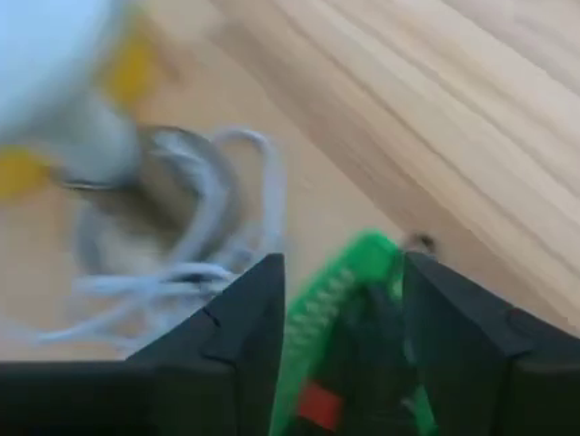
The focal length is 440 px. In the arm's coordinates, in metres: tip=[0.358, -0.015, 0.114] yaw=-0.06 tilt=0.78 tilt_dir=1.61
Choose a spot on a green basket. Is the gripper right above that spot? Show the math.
Green basket: at (360, 266)
Where the gripper would land: (351, 316)
Gap right in the image ≈ 0.004 m
Gap up in the image ≈ 0.020 m
Image right, in the arm's axes = (cos(yaw), sin(yaw)) = (cos(-0.06), sin(-0.06)) = (0.998, -0.060)
Image up, in the arm's axes = (-sin(yaw), cos(yaw)) = (0.060, 0.998)
Move = gap right · image right + gap up · image up = 0.004 · (0.998, -0.060) + 0.020 · (0.060, 0.998) = (0.005, 0.020) m
New position = tip + move = (0.358, -0.015) + (0.005, 0.020) = (0.363, 0.005) m
Distance to move = √(0.005² + 0.020²) = 0.021 m
Lined up (within 0.02 m)? 0.021 ≥ 0.02, so no
